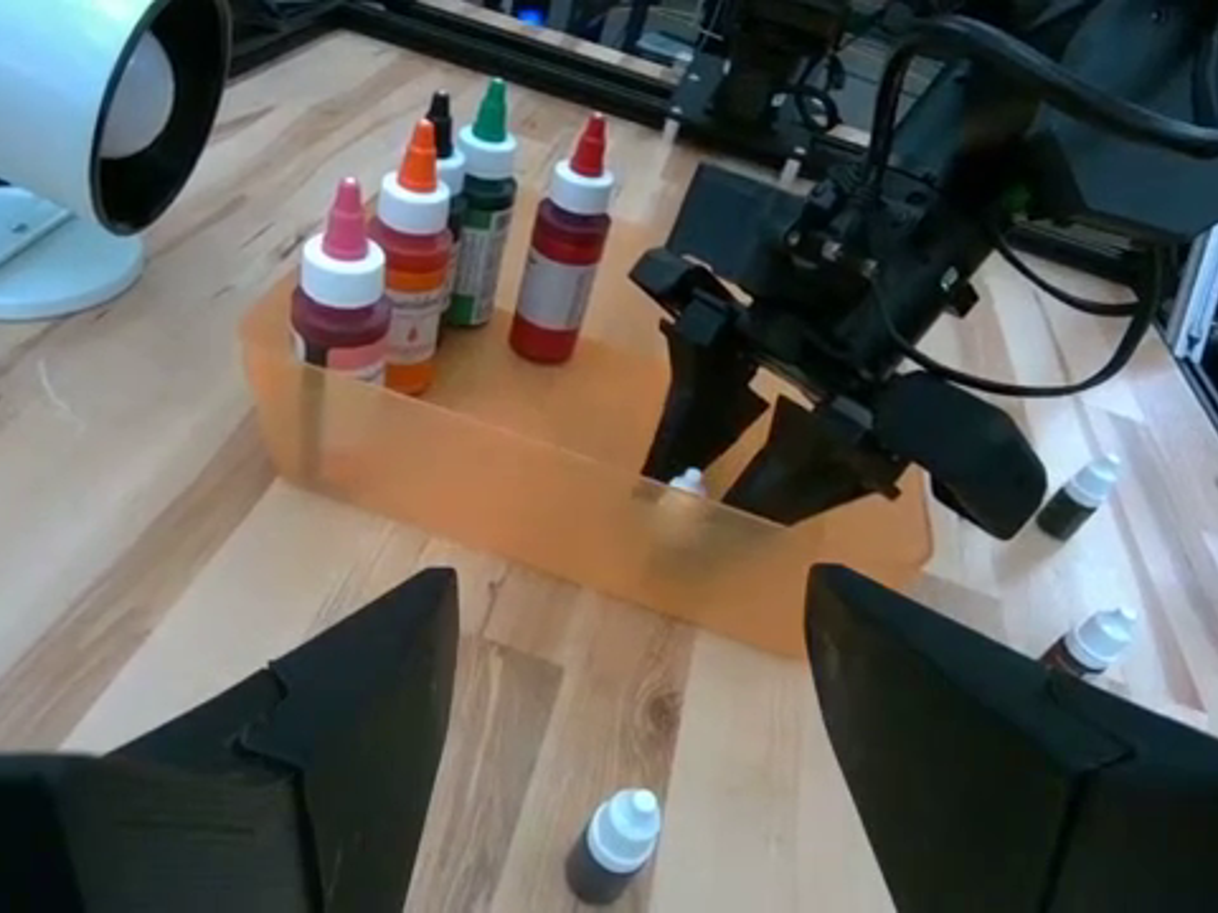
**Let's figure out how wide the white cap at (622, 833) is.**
1.7 cm

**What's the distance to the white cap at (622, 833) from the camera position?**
21.1 cm

